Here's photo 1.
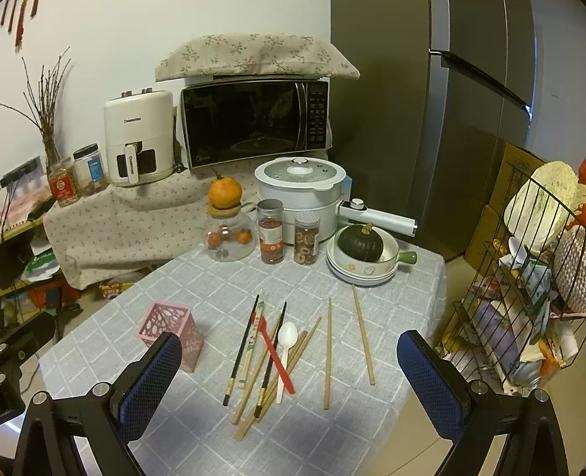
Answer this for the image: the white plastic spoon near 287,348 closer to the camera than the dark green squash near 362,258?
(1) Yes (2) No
1
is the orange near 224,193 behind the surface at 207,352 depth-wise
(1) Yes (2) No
1
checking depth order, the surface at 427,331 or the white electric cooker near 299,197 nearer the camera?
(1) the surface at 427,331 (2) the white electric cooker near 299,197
1
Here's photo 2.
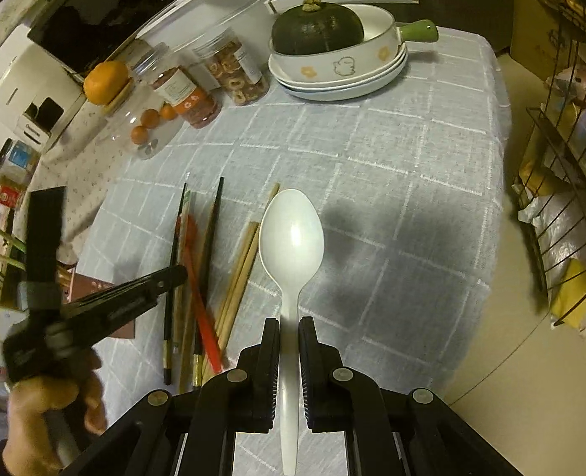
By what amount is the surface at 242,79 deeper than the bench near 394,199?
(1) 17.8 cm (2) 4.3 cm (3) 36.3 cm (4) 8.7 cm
4
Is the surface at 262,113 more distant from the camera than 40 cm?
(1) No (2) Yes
1
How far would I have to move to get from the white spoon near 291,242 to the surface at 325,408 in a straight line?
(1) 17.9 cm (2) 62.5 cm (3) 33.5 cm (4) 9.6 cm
4
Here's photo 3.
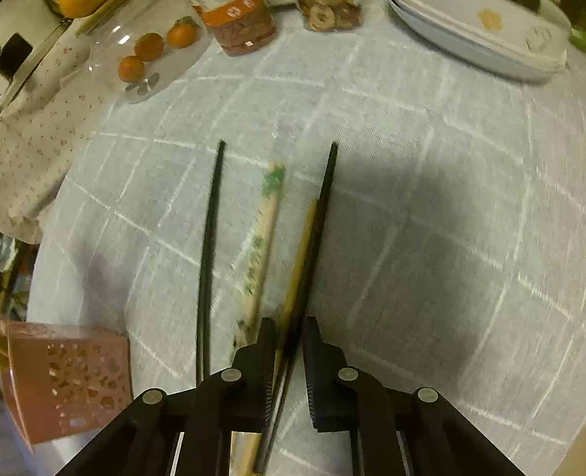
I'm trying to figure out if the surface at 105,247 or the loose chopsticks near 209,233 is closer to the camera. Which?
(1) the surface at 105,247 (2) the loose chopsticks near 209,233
2
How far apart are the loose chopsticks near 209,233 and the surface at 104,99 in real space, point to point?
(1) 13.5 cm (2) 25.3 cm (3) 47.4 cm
3
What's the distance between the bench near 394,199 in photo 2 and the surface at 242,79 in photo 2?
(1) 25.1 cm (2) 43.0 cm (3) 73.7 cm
1
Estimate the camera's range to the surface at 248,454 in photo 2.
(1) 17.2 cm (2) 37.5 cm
1
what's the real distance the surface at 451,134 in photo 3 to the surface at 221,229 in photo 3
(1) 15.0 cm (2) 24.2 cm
1
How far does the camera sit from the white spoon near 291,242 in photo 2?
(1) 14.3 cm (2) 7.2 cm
1
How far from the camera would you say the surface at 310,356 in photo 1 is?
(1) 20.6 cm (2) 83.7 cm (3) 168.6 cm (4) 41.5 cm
4
